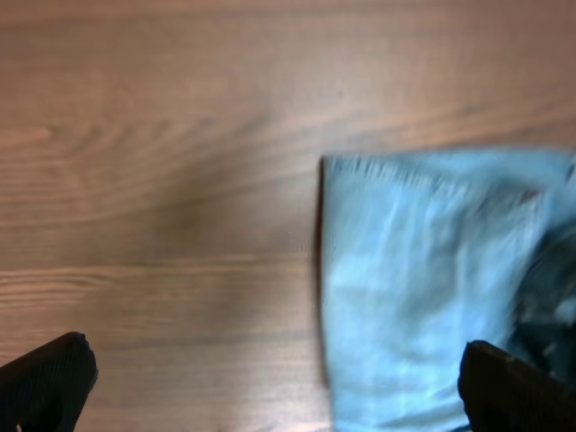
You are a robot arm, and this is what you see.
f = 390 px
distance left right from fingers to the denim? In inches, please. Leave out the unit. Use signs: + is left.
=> -5.8
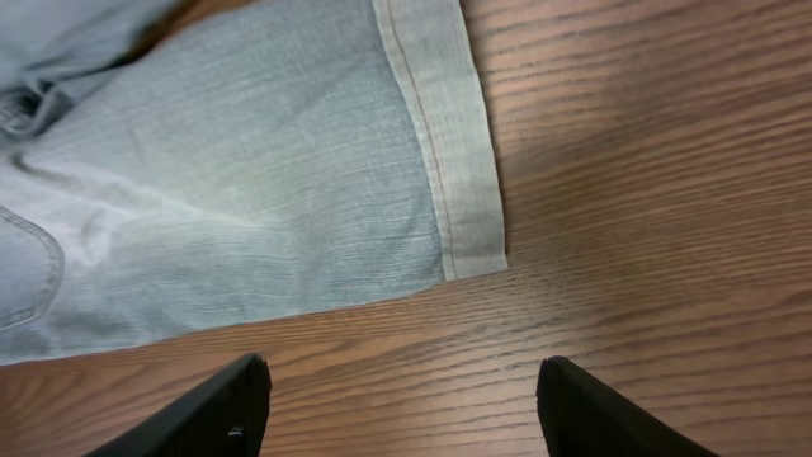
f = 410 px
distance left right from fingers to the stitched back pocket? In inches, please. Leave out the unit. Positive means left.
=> 11.6
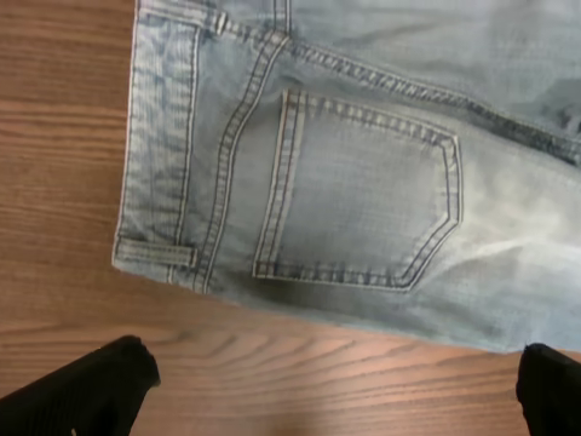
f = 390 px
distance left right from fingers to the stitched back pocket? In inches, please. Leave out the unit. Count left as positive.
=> -0.8
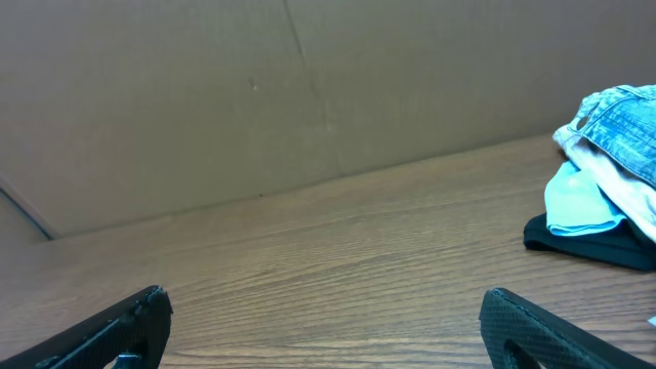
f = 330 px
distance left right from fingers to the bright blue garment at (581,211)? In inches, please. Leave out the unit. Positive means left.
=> -9.8
